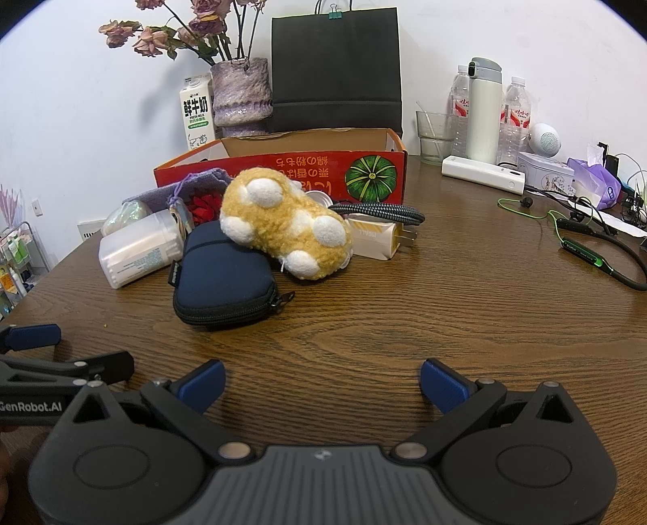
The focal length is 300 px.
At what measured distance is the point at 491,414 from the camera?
0.240 feet

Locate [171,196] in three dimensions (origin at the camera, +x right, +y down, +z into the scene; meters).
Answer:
(-0.156, -0.097, 0.266)

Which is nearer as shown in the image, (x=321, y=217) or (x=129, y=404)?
(x=129, y=404)

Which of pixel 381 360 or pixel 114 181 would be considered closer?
pixel 381 360

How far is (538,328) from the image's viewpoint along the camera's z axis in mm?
177

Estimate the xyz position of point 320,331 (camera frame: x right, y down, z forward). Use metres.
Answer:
(-0.003, 0.026, 0.192)

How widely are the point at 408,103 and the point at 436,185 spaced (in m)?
0.294

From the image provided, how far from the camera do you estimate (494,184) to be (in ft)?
1.391

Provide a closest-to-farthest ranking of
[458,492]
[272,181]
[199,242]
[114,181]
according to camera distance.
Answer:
[458,492] → [272,181] → [199,242] → [114,181]

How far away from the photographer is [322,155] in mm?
308

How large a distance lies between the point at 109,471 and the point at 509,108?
762 mm

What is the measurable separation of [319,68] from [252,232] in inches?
18.81

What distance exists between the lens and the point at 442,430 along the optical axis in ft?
0.206

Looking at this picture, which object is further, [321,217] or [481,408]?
[321,217]

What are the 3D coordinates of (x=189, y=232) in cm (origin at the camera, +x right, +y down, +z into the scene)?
(-13.2, -5.8, 26.8)

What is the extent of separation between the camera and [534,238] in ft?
0.940

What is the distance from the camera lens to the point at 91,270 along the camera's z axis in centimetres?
28.2

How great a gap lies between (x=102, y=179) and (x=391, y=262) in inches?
43.25

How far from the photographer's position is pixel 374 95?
478 mm

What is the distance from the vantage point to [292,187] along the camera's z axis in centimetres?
20.6

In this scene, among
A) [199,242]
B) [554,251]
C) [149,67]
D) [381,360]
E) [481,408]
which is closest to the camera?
[481,408]

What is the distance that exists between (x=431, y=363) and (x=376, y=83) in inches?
21.39

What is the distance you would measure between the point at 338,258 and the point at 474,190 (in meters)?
0.328
